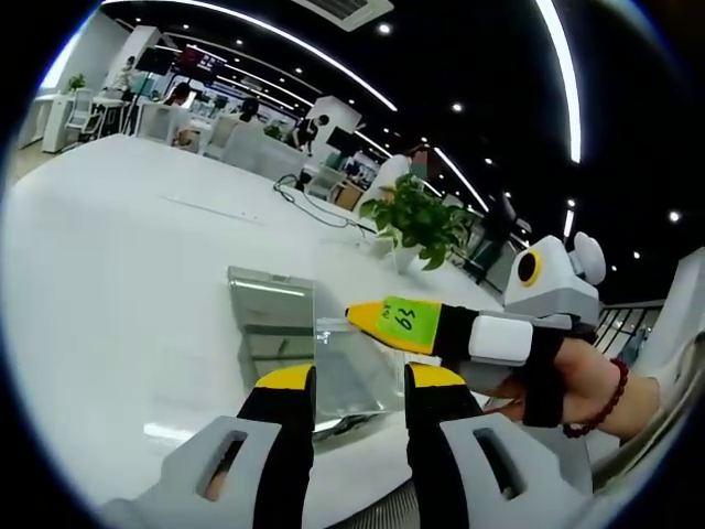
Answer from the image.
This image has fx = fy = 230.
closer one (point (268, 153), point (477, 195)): point (268, 153)
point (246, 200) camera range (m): 0.62
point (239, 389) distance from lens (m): 0.18
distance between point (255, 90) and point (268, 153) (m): 5.65
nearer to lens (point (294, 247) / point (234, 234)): point (234, 234)
